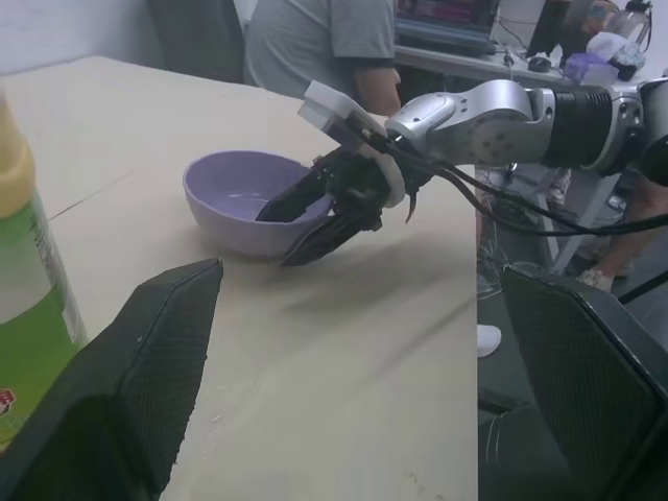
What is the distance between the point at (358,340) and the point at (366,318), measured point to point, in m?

0.025

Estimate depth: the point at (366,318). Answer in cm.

33.8

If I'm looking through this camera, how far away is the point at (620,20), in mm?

1212

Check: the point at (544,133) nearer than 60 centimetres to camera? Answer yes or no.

yes

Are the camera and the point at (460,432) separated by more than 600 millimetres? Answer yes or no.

no

